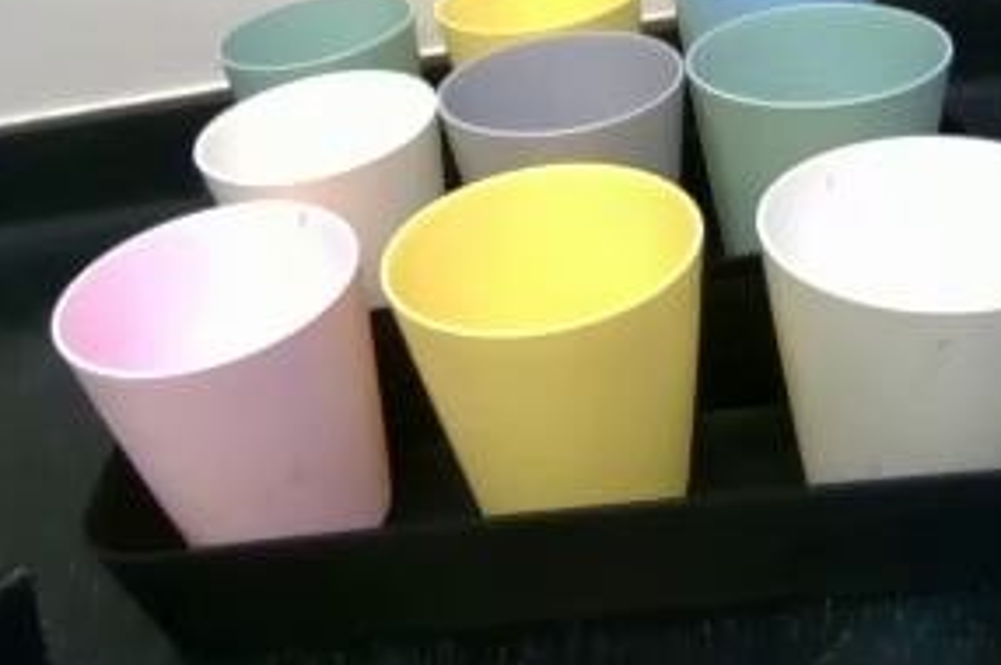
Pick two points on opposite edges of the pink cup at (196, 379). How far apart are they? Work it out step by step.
True size ≈ 7.1 cm
Endpoints: (89, 394), (374, 356)
Size in the image = √((374 − 89)² + (394 − 356)²) = 288 px
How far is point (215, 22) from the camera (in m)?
0.498
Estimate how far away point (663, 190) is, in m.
0.291
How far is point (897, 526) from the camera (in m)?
0.269
